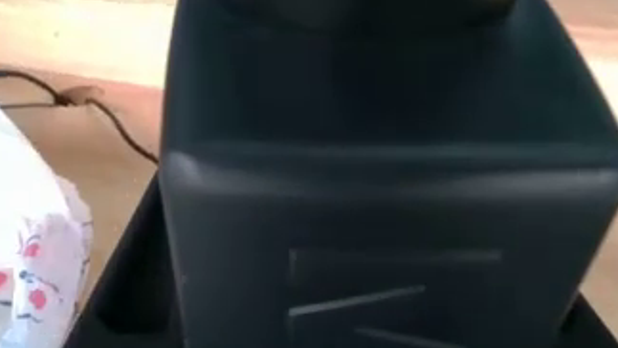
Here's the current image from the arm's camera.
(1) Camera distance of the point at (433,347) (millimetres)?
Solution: Maybe 64 mm.
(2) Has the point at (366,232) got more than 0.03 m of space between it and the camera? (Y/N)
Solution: Y
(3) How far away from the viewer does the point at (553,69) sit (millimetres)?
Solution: Its depth is about 59 mm.
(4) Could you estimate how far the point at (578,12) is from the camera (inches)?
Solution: Its depth is about 15.7 in.
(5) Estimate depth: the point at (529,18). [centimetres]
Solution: About 6.5 cm from the camera.
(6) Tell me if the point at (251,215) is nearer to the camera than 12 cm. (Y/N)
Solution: Y
